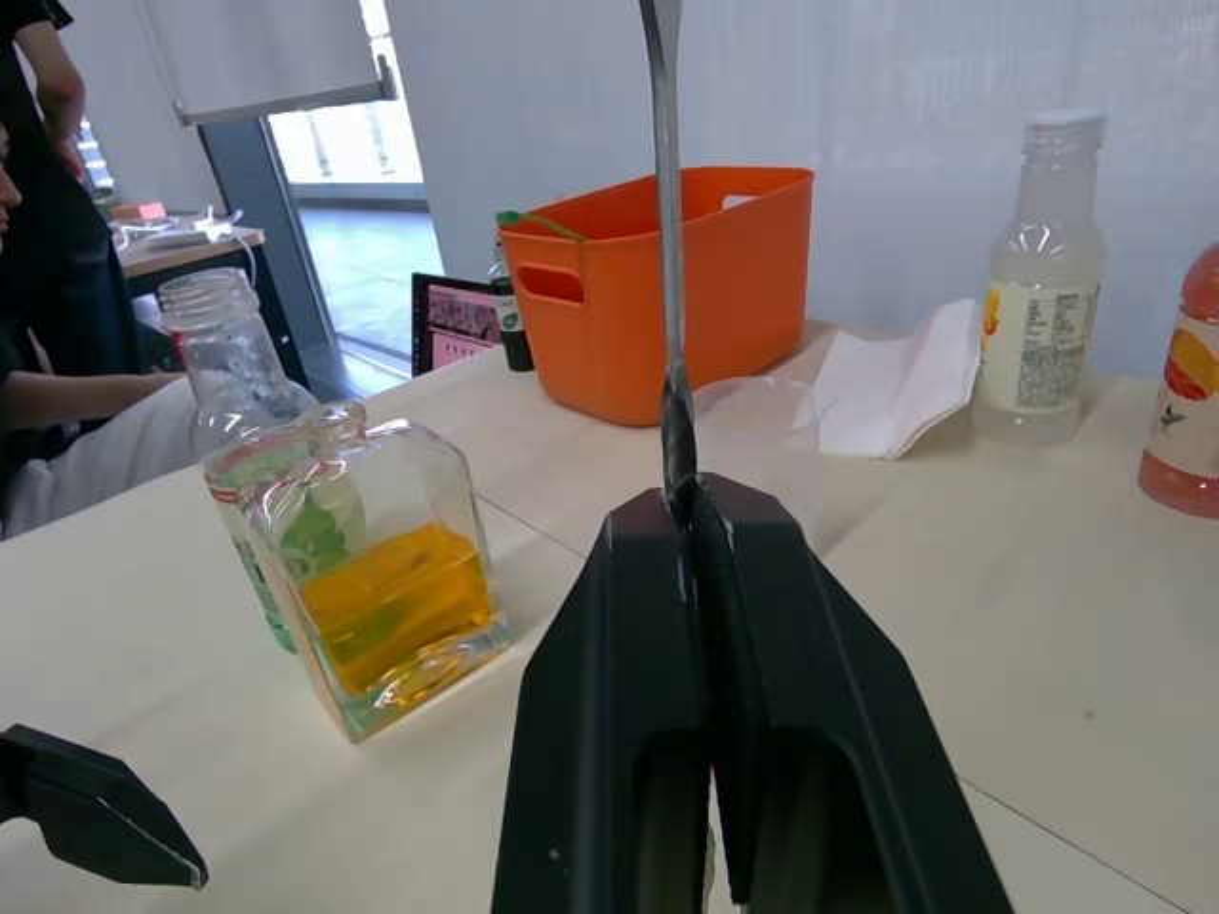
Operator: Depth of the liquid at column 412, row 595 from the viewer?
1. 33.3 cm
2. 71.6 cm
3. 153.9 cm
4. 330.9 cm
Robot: 1.
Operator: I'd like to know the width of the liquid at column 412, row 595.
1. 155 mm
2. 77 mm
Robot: 2.
